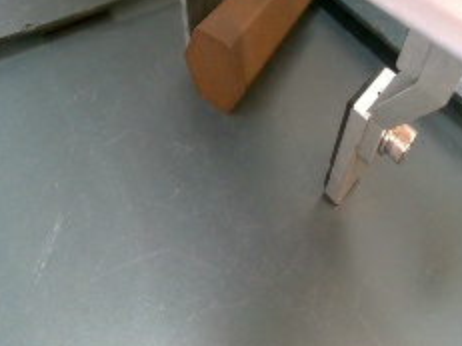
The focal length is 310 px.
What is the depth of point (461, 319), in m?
0.109
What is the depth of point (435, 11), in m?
0.063
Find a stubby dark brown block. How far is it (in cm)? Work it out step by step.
Location: (227, 51)
Endpoints: (220, 4), (277, 45)
Apparent size = √((277 - 220)² + (45 - 4)²) = 70 px
Actual size ≈ 3.1 cm
Depth = focal length × actual size / apparent size = 310 × 3.1 / 70 = 13.7 cm
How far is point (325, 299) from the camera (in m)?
0.108
